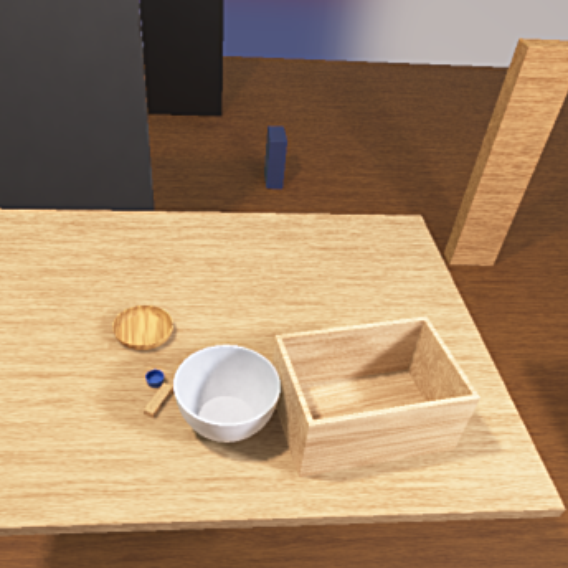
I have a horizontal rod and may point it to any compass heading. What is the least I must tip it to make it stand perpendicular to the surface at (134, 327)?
89 deg
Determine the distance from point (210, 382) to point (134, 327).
24.8 cm
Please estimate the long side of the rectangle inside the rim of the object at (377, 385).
28.7 cm
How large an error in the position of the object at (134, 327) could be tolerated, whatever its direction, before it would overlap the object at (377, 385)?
24.5 cm
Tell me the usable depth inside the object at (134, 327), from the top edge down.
2.2 cm
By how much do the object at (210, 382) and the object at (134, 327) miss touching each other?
14.4 cm
